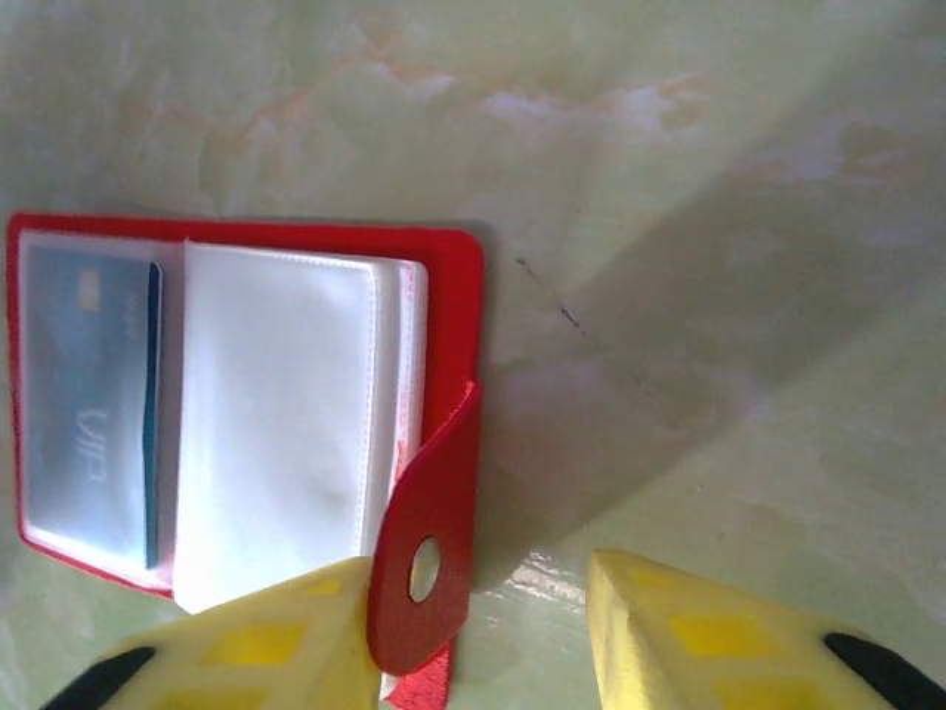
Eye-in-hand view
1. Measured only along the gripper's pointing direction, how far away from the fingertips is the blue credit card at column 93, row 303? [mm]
74
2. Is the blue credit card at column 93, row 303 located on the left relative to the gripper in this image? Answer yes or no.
Yes.
